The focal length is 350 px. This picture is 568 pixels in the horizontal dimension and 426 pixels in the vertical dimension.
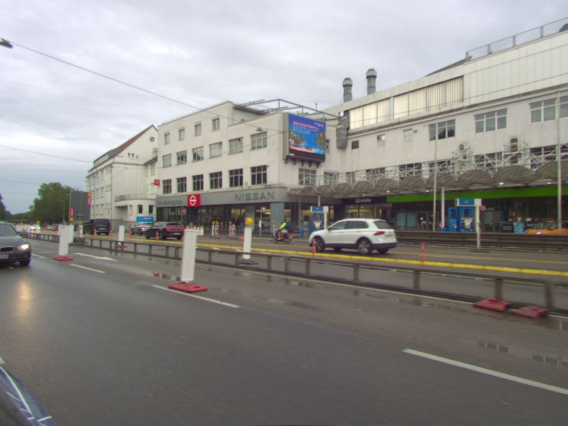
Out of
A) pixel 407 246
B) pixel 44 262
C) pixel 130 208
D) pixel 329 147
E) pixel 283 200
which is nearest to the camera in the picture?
pixel 44 262

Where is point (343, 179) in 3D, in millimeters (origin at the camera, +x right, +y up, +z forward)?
(7081, 3814, 41793)

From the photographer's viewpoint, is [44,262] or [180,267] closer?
[180,267]

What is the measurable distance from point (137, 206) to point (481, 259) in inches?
2446

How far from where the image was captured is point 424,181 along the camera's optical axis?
100 ft

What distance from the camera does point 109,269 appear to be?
1081cm

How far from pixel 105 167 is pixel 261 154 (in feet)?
167

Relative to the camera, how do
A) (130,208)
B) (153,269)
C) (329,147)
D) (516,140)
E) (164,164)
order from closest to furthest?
(153,269) → (516,140) → (329,147) → (164,164) → (130,208)

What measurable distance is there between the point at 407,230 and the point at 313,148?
2773cm

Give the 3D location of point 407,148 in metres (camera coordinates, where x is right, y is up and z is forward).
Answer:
(13.84, 7.07, 39.35)

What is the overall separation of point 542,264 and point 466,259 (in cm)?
249

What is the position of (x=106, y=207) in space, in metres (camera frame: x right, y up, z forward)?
(-38.49, 1.15, 78.41)

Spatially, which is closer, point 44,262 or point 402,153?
point 44,262

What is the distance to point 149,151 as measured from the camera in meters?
76.8

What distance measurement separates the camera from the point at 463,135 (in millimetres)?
34593

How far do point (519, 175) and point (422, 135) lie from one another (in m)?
12.8

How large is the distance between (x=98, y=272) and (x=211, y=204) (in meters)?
38.2

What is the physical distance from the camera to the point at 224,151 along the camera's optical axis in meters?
46.4

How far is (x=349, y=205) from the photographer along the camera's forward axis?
45.7 meters

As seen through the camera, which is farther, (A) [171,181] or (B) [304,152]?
(A) [171,181]

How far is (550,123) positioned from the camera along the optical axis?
95.3 ft

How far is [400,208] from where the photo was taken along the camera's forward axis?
131ft

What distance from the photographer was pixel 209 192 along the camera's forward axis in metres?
48.5
